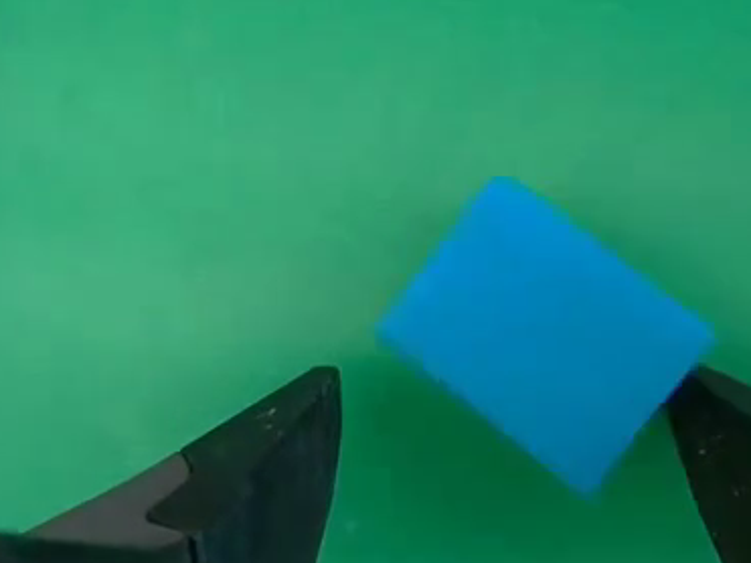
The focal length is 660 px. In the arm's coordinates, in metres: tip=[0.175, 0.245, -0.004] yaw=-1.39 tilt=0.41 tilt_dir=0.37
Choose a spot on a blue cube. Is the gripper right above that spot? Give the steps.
Blue cube: pixel (541, 331)
Where the gripper would land: (505, 402)
Gap right in the picture ≈ 0.005 m
Gap up in the picture ≈ 0.012 m
Picture right, in the arm's axes = (cos(yaw), sin(yaw)) = (cos(-1.39), sin(-1.39)) = (0.180, -0.984)
Picture up, in the arm's axes = (-sin(yaw), cos(yaw)) = (0.984, 0.180)
Move = gap right × picture right + gap up × picture up = 0.005 × (0.180, -0.984) + 0.012 × (0.984, 0.180) = (0.013, -0.003) m
New position = tip + move = (0.175, 0.245) + (0.013, -0.003) = (0.188, 0.242) m
Length of the move = √(0.013² + (-0.003)²) = 0.013 m
Lined up (within 0.02 m)? 0.013 < 0.02, so yes
